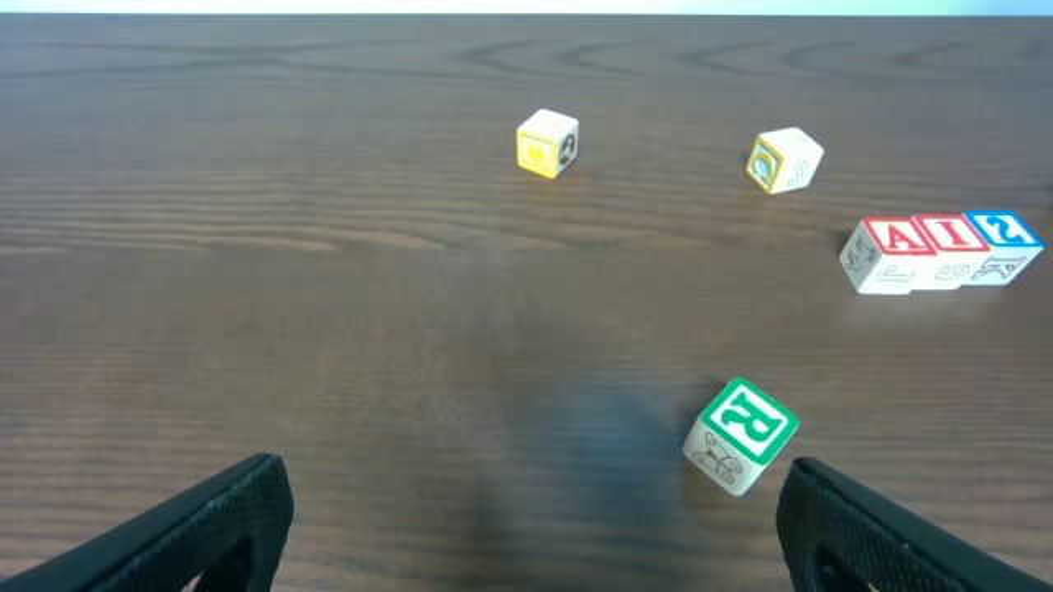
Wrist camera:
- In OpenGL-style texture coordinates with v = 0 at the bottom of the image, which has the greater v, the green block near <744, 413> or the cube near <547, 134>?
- the cube
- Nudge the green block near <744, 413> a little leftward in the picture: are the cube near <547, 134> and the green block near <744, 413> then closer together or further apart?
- closer together
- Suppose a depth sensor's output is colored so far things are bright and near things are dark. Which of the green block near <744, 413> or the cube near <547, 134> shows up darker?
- the green block
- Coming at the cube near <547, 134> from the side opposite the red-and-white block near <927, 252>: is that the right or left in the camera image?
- left
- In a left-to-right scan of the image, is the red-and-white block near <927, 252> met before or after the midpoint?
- after
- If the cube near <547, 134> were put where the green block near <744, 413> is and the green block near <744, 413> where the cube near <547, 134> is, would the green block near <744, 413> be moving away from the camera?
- yes
